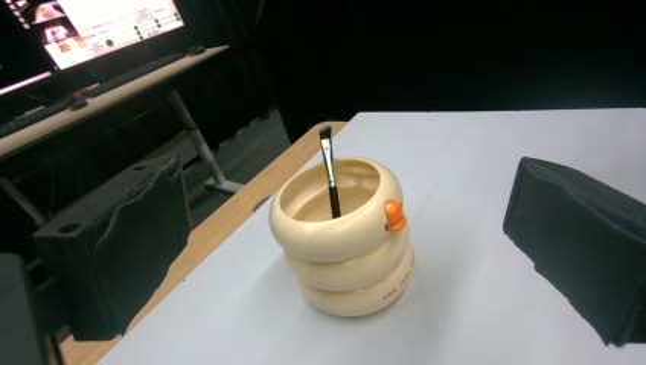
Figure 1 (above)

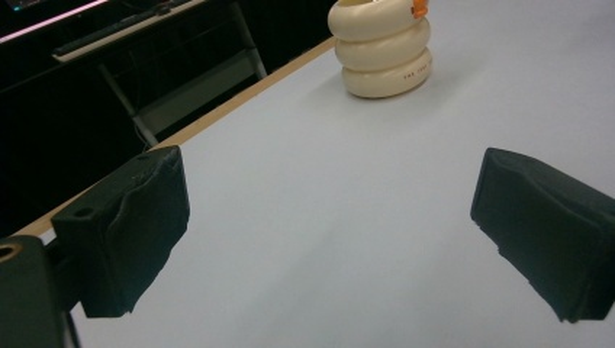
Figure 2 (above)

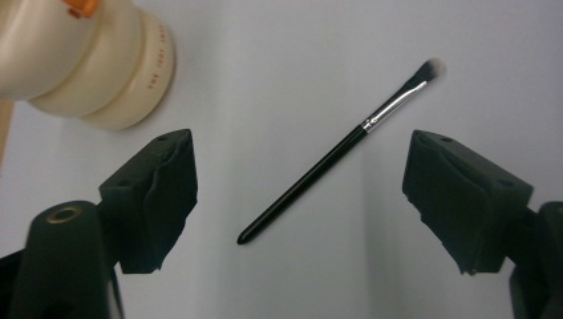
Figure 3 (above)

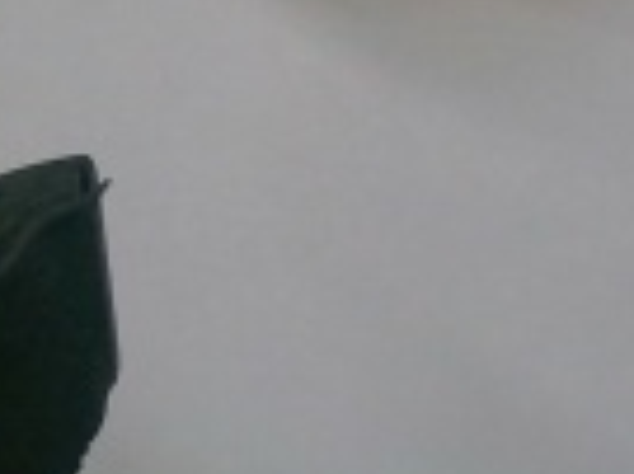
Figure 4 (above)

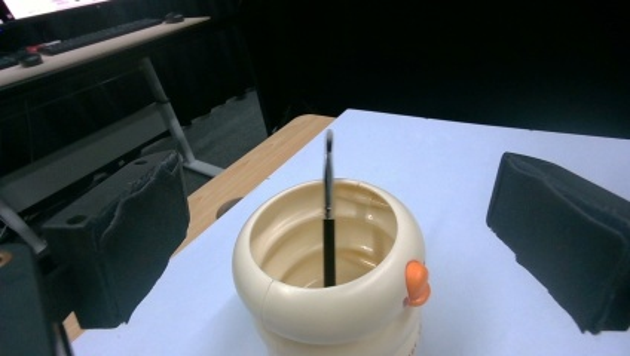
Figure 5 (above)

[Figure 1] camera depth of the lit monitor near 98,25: 1356 millimetres
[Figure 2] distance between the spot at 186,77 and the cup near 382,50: 1651 millimetres
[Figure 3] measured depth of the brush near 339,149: 168 millimetres
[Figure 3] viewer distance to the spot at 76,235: 61 millimetres
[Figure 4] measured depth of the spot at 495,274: 216 millimetres
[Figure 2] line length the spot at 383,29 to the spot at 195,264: 270 millimetres
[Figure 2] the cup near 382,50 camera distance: 315 millimetres
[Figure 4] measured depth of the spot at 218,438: 179 millimetres
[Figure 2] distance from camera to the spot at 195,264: 241 millimetres
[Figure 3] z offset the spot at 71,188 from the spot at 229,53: 43 millimetres
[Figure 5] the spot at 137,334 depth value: 253 millimetres
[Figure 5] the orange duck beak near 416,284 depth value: 148 millimetres
